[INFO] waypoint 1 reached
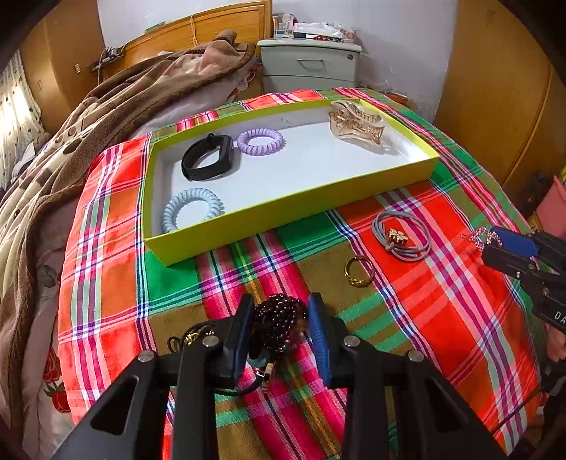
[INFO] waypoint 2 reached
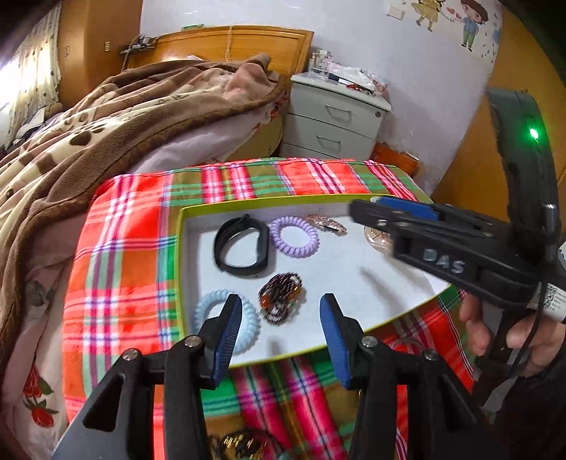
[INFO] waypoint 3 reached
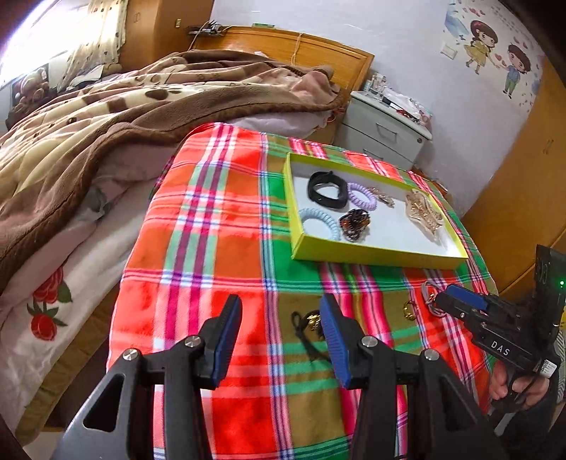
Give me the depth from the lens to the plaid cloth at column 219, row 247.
18.8 centimeters.
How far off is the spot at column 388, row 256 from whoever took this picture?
20.6 centimeters.
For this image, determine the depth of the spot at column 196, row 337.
7.9 centimeters.
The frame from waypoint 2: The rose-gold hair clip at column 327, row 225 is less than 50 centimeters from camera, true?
Yep.
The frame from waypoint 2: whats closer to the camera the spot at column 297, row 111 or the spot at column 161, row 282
The spot at column 161, row 282.
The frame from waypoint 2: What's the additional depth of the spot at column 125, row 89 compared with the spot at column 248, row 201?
42.9 centimeters.
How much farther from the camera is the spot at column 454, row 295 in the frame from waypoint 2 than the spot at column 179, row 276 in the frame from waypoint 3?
5.8 centimeters.
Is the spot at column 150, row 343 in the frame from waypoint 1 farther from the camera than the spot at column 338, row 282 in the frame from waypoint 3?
Nope.
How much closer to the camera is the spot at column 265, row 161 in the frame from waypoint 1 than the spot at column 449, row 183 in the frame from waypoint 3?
85.9 centimeters.
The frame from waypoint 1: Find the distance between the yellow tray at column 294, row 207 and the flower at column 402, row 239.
8.1 centimeters.
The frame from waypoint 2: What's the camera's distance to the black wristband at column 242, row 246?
21.7 centimeters.
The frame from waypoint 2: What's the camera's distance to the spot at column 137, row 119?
33.6 centimeters.
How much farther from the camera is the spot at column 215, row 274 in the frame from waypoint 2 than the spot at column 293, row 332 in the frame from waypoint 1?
8.1 centimeters.
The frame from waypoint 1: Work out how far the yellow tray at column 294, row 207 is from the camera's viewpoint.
14.9 centimeters.
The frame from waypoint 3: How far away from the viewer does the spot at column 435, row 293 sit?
21.8 centimeters.
